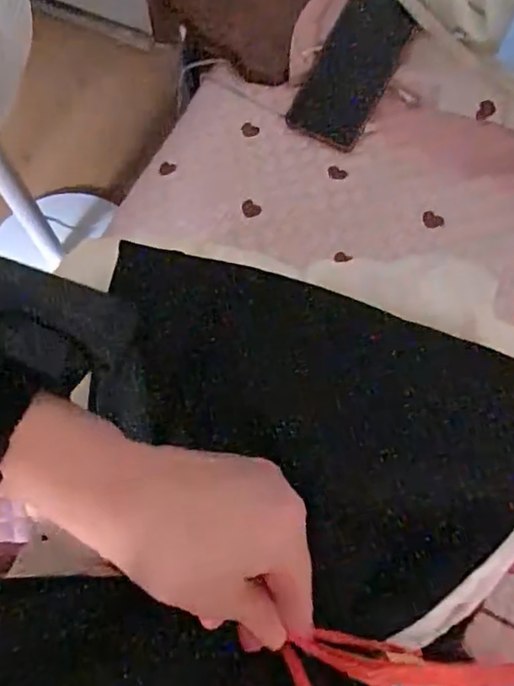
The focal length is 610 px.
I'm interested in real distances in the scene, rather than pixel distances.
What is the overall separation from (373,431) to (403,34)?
46.6 centimetres

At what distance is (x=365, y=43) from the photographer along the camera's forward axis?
2.039ft

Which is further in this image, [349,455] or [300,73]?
[300,73]

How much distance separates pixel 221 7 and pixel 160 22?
84 mm

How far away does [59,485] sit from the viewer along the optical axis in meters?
0.243

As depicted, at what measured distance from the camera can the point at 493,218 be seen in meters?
0.606

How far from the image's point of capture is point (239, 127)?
621 millimetres

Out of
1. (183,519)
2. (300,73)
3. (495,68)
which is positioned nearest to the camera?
(183,519)

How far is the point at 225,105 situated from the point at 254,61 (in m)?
0.063

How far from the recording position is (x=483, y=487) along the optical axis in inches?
13.00

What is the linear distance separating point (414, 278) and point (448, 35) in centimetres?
33.7

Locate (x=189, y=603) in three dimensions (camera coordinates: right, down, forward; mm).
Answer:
(-29, 108, 266)

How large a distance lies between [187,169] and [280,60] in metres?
0.159

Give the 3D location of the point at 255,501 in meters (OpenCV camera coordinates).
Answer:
(-0.001, 0.066, 0.265)

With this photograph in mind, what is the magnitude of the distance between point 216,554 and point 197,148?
1.510 ft

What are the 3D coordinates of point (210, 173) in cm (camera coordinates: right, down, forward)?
(-4.8, -17.4, 61.3)

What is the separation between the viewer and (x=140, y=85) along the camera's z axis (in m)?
0.837

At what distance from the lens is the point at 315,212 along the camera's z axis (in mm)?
607

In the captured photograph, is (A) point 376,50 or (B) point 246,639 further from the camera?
(A) point 376,50

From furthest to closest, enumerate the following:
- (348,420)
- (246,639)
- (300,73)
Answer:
(300,73)
(348,420)
(246,639)

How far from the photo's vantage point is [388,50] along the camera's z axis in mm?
616

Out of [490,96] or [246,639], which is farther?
[490,96]

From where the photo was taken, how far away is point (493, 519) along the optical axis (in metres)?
0.330
